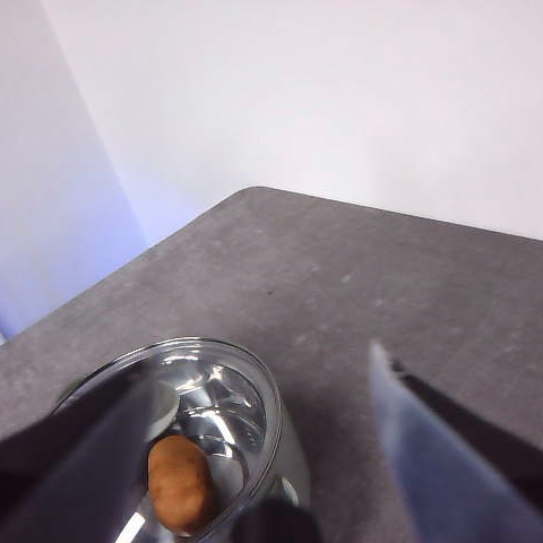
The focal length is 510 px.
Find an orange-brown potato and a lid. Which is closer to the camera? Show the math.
Orange-brown potato: pixel (179, 485), depth ~ 44.0 cm
Lid: pixel (218, 396), depth ~ 53.5 cm
Comparison: 44.0 < 53.5
Closer: orange-brown potato
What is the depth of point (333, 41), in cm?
80.7
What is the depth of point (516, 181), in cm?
72.6
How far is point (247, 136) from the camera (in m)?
1.072
